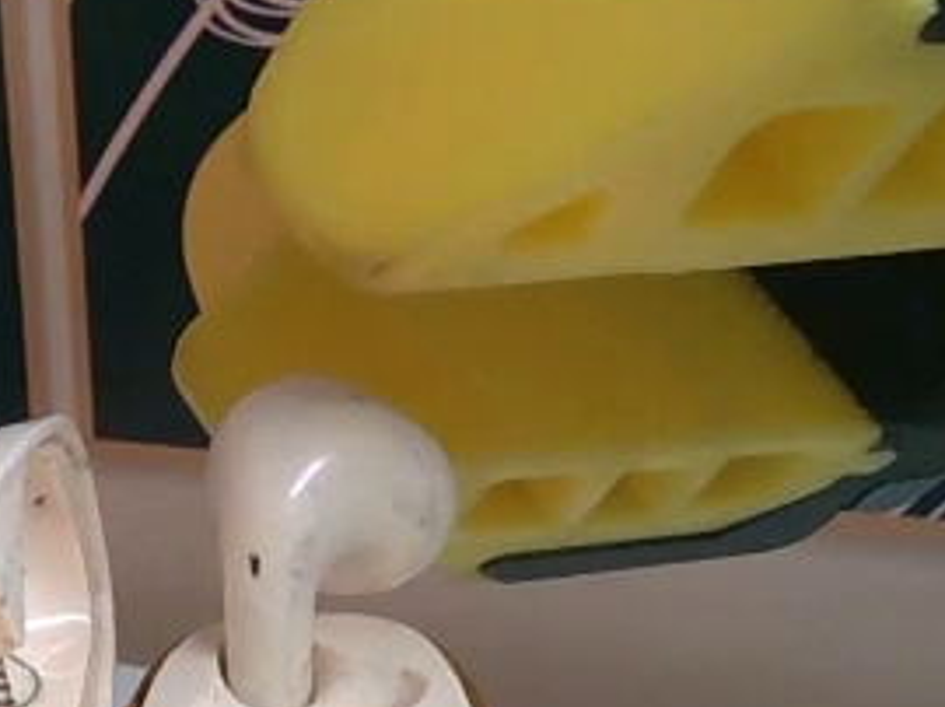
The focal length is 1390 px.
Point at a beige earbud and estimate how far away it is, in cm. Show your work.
Location: (337, 498)
Endpoints: (225, 607), (394, 415)
Apparent size = sqrt((394 - 225)^2 + (607 - 415)^2) = 256 px
Actual size ≈ 1.7 cm
Depth = focal length * actual size / apparent size = 1390 * 1.7 / 256 = 9.2 cm
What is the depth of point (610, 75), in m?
0.077
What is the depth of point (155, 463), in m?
0.799
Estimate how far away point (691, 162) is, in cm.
8.0
